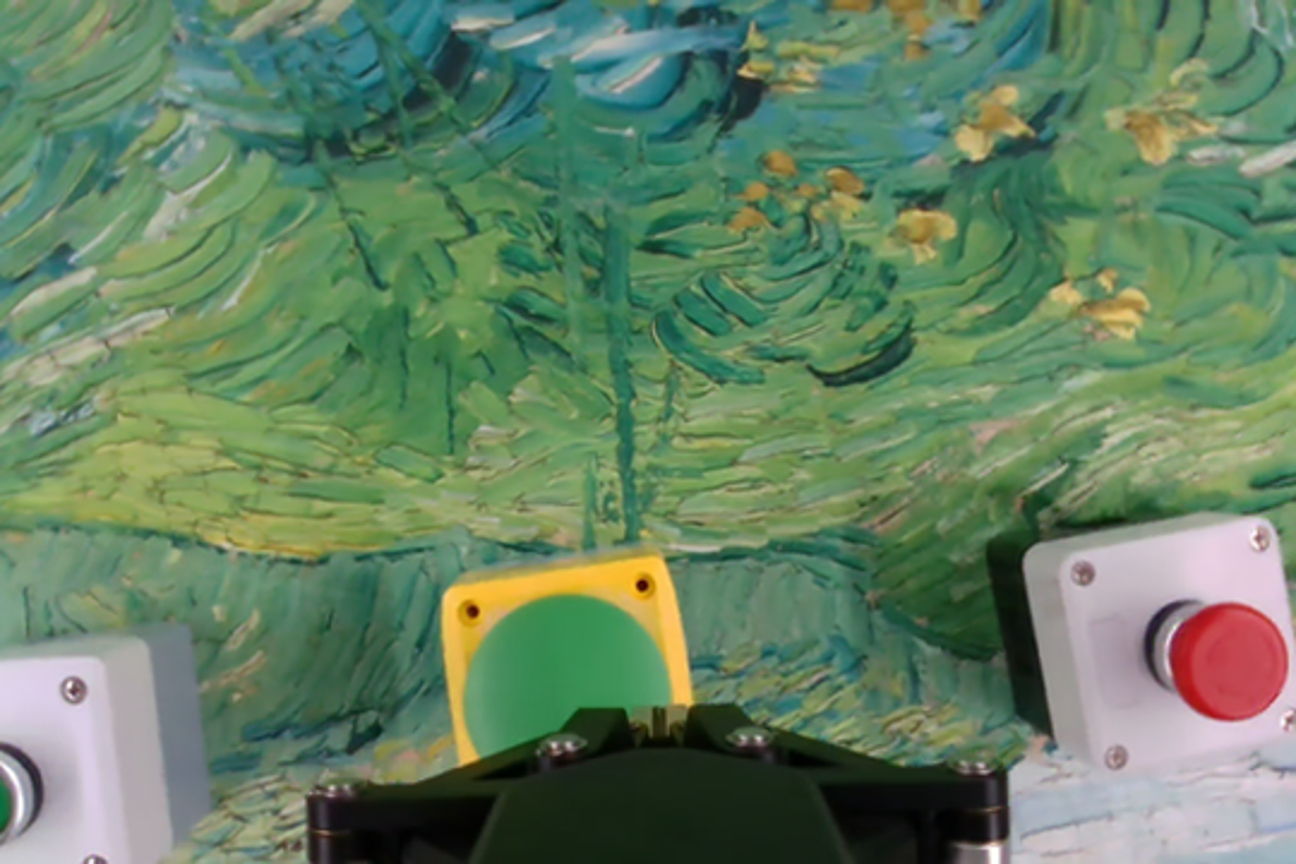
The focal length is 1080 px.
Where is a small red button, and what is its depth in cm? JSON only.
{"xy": [1232, 661], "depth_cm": 31.8}
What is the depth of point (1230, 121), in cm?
41.4
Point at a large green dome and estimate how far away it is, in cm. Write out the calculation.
Pixel: (567, 654)
Opposite edges: (466, 691), (648, 638)
Size in the image = sqrt((648 - 466)**2 + (691 - 638)**2) = 190 px
Real size ~ 5.5 cm
Distance = focal length * real size / size in the image = 1080 * 5.5 / 190 = 31.3 cm
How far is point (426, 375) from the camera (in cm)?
39.8
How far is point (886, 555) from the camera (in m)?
0.408
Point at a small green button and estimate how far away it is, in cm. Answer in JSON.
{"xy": [8, 769], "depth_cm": 31.0}
